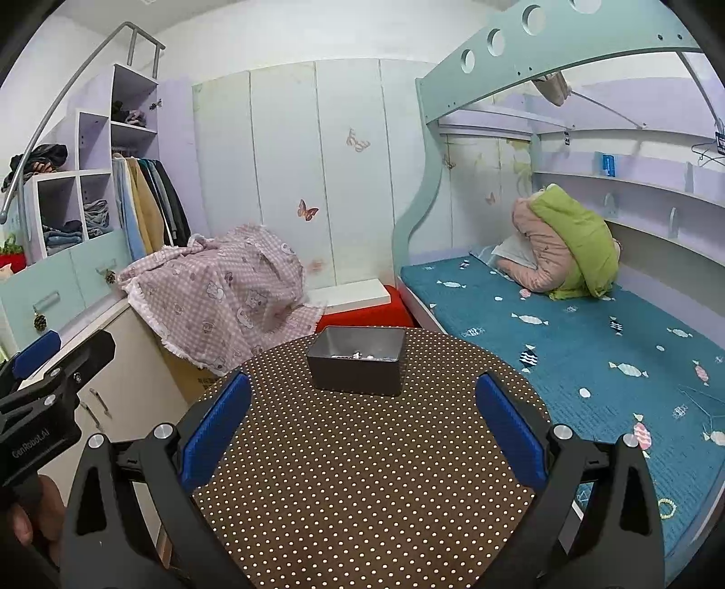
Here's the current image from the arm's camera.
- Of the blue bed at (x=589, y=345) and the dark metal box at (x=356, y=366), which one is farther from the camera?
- the blue bed
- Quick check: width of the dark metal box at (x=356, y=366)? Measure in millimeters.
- 140 mm
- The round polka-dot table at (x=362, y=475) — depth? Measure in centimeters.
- 27.7 cm
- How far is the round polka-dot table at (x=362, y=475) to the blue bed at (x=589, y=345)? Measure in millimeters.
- 987 mm
